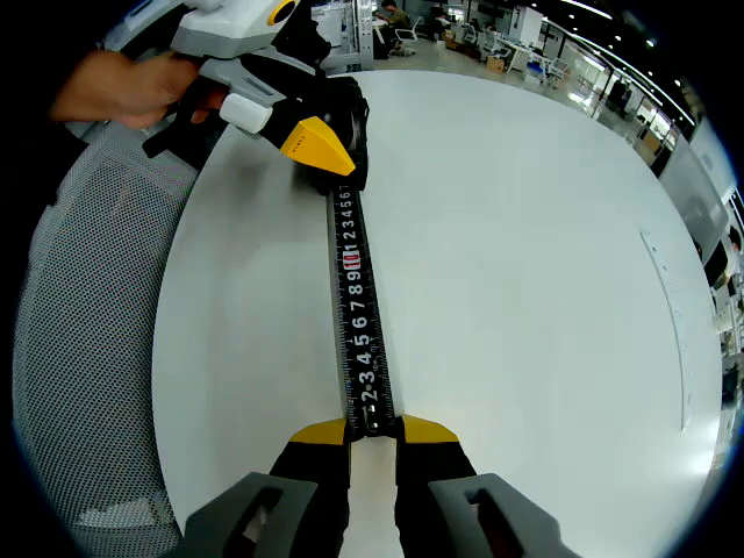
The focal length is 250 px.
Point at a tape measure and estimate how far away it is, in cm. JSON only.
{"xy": [370, 415], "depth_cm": 10.6}
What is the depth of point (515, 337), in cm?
13.6
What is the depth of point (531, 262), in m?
0.155
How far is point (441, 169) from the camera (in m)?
0.188
